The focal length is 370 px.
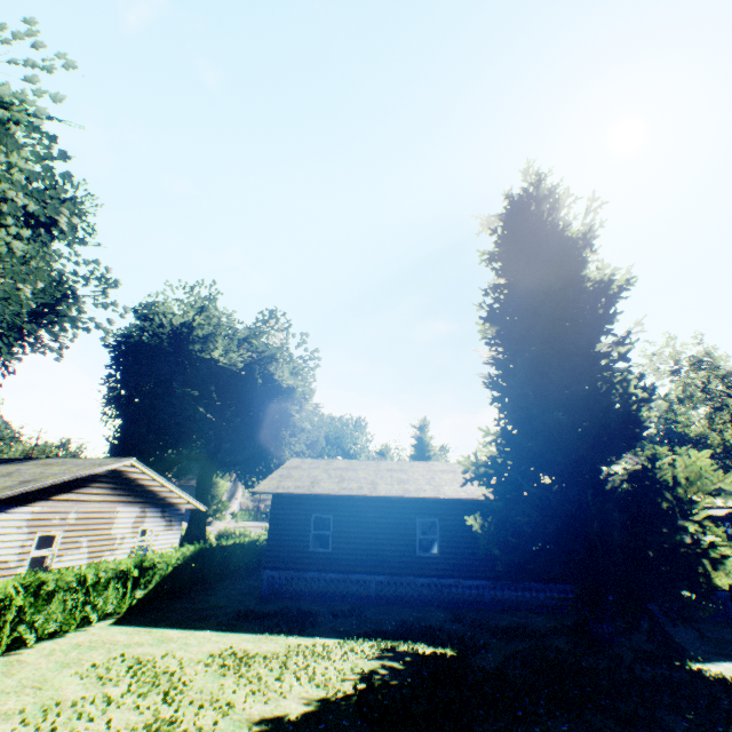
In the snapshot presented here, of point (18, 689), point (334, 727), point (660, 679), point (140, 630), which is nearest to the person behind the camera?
point (334, 727)

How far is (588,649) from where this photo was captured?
11531 mm

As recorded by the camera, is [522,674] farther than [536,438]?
No

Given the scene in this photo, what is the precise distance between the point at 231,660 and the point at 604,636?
11.9 metres

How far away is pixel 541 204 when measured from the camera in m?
18.4

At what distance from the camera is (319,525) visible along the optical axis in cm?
2678

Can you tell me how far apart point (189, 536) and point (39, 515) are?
72.4 feet

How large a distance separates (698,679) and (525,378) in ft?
30.5

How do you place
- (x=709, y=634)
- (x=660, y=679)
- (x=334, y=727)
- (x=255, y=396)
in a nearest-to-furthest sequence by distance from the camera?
(x=334, y=727), (x=660, y=679), (x=709, y=634), (x=255, y=396)

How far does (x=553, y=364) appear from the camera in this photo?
1572 centimetres

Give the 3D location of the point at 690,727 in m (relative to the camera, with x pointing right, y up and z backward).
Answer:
(6.53, -7.29, -7.37)

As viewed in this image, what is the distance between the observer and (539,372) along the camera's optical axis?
14.2 metres

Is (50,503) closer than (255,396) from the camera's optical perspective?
Yes

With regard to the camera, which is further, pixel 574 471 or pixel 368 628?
pixel 574 471

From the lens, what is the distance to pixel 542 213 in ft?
53.7

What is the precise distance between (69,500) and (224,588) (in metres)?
8.13

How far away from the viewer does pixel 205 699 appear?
26.0ft

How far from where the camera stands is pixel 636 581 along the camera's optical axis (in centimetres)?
1095

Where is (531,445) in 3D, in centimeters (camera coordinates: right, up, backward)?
(719, -346, -1593)

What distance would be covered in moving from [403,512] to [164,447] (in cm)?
2837

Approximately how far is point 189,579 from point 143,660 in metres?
7.97

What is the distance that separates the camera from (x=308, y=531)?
57.3 feet

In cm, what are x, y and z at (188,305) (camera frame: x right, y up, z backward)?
(-1458, 492, -3000)
